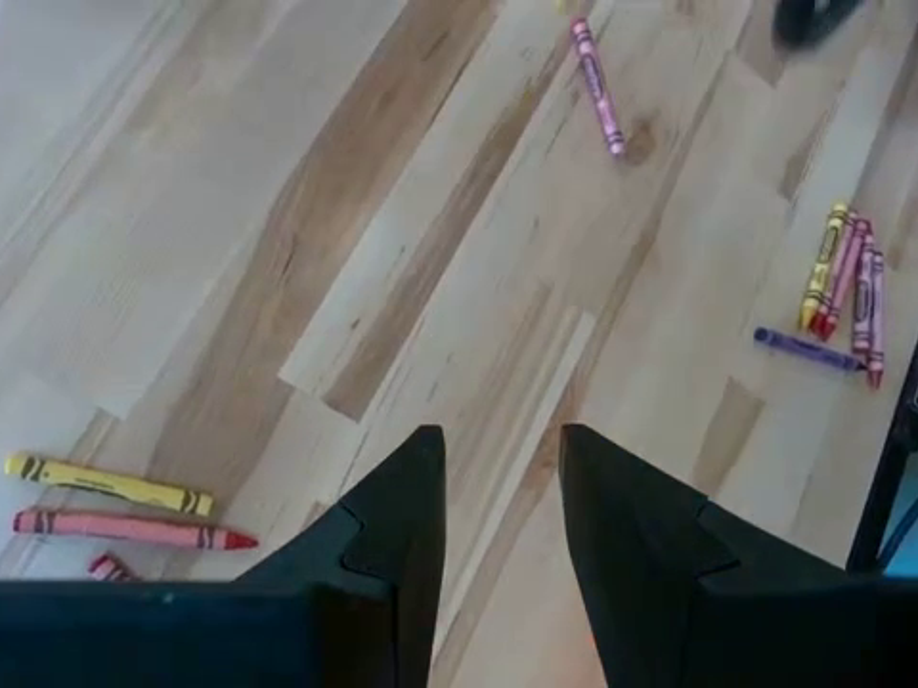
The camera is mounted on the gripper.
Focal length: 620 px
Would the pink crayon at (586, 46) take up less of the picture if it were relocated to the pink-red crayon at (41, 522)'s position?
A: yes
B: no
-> B
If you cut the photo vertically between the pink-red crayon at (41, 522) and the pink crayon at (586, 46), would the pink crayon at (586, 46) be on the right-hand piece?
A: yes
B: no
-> A
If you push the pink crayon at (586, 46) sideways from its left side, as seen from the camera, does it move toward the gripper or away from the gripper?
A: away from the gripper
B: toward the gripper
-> A
